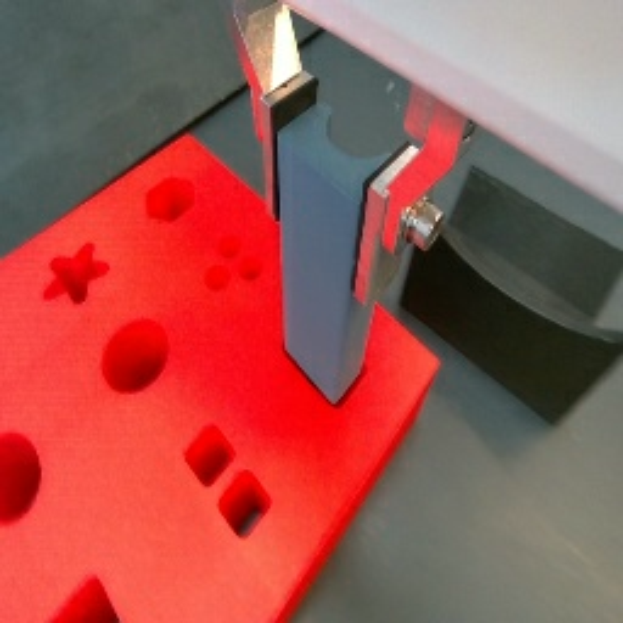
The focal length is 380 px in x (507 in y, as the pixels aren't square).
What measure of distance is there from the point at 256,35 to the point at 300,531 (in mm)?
145

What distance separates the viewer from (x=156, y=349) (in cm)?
22.7

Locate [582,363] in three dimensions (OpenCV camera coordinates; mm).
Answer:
(153, 20, 208)

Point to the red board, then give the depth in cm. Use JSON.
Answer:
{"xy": [147, 466], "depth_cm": 17.7}

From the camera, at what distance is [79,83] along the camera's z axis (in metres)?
0.320

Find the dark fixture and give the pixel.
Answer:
(522, 281)

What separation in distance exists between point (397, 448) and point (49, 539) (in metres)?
0.182

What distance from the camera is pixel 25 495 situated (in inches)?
7.92

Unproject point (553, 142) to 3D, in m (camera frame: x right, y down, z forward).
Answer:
(0.043, -0.022, 0.064)

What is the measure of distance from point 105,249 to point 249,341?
10.9 cm

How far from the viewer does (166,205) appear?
0.921ft

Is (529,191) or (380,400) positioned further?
(529,191)

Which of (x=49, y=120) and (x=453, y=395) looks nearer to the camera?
(x=453, y=395)

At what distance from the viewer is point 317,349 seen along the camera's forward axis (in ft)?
0.557

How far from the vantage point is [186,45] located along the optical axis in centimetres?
37.5

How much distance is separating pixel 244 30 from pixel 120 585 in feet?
0.538

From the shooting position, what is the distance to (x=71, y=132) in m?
0.318

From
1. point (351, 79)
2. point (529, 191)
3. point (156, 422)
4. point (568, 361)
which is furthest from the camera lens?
point (351, 79)

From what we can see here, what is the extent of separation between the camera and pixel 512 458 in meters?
0.232
